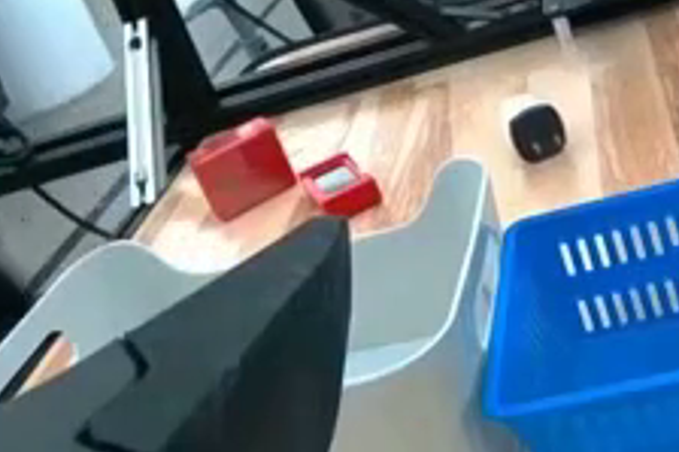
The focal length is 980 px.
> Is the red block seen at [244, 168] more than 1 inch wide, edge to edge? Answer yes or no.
yes
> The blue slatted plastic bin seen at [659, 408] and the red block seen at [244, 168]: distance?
about 15.9 inches
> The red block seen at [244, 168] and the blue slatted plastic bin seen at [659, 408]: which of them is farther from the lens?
the red block
